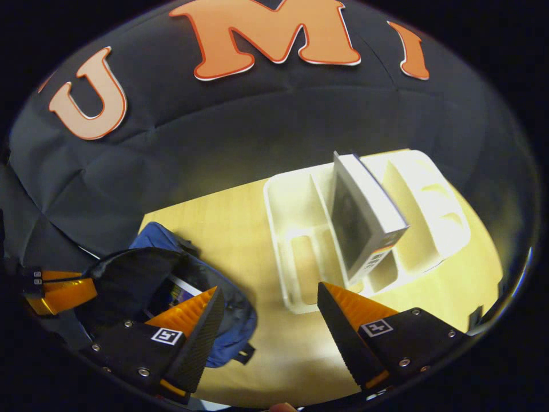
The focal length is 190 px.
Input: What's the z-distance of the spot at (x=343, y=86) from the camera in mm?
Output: Approximately 327 mm.
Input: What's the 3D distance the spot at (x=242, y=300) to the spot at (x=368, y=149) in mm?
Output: Approximately 606 mm.
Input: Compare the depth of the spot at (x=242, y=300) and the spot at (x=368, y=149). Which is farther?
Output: The spot at (x=368, y=149).
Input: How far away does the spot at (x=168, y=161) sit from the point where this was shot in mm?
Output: Approximately 442 mm.
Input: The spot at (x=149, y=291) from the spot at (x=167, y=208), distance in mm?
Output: Approximately 434 mm.
